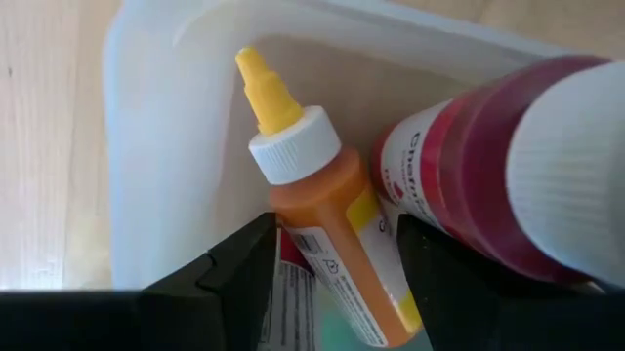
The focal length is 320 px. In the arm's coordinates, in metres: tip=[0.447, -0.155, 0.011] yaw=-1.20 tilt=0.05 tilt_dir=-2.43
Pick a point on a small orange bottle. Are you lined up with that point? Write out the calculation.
Small orange bottle: at (322, 204)
Where the gripper would land: (342, 227)
Error right in the picture ≈ -0.007 m
Error up in the picture ≈ 0.017 m
Picture right, in the arm's axes = (cos(yaw), sin(yaw)) = (cos(-1.20), sin(-1.20)) = (0.362, -0.932)
Picture up, in the arm's axes = (-sin(yaw), cos(yaw)) = (0.932, 0.362)
Move = error right · picture right + error up · picture up = -0.007 · (0.362, -0.932) + 0.017 · (0.932, 0.362) = (0.013, 0.013) m
Target = tip + move = (0.447, -0.155) + (0.013, 0.013) = (0.460, -0.142) m
Length of the move = √(0.013² + 0.013²) = 0.018 m
Lined up (within 0.02 m)? 0.018 < 0.02, so yes
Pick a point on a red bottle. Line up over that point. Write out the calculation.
Red bottle: at (488, 167)
Where the gripper would land: (342, 227)
Error right in the picture ≈ 0.021 m
Error up in the picture ≈ 0.039 m
Picture right, in the arm's axes = (cos(yaw), sin(yaw)) = (cos(-1.20), sin(-1.20)) = (0.362, -0.932)
Picture up, in the arm's axes = (-sin(yaw), cos(yaw)) = (0.932, 0.362)
Move = error right · picture right + error up · picture up = 0.021 · (0.362, -0.932) + 0.039 · (0.932, 0.362) = (0.044, -0.005) m
Target = tip + move = (0.447, -0.155) + (0.044, -0.005) = (0.491, -0.160) m
Length of the move = √(0.044² + (-0.005)²) = 0.044 m
Lined up before the move (within 0.02 m)? 0.044 ≥ 0.02, so no
